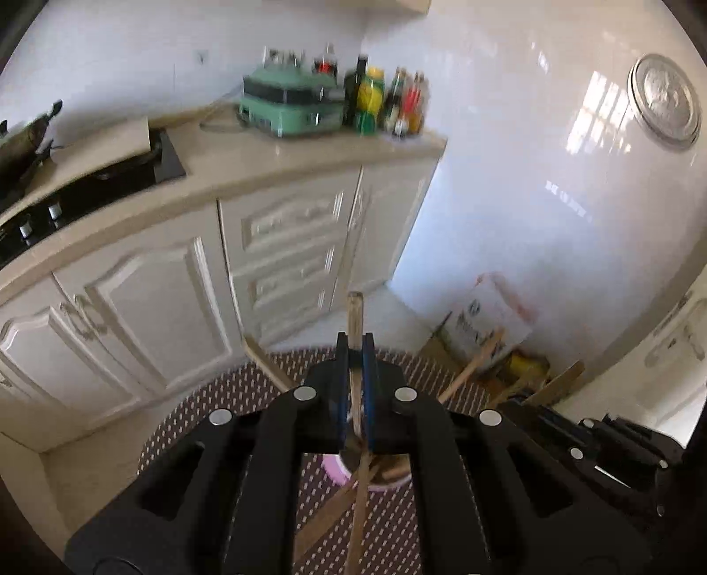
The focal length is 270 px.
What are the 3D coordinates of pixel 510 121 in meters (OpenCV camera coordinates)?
(0.504, -0.496, 0.682)

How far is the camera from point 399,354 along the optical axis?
1.257ft

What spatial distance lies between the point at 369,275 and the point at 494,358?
2.082 ft

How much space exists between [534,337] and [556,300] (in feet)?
0.62

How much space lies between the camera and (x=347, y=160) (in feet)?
2.15

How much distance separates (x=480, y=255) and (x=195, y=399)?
99.9 cm

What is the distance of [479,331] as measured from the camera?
893 millimetres

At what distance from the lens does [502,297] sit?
0.79 meters

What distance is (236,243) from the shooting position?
594 mm

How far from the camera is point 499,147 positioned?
750mm

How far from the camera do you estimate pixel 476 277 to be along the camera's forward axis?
3.326ft

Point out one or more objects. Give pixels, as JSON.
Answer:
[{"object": "pink round cup holder", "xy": [336, 471]}]

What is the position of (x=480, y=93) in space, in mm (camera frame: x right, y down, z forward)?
(426, -613, 707)

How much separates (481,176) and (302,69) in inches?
27.23

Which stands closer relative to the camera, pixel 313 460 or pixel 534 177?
pixel 313 460

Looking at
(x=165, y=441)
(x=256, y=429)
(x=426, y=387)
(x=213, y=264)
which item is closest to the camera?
(x=256, y=429)

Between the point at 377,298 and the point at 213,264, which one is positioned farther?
the point at 377,298

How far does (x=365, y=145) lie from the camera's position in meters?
0.74
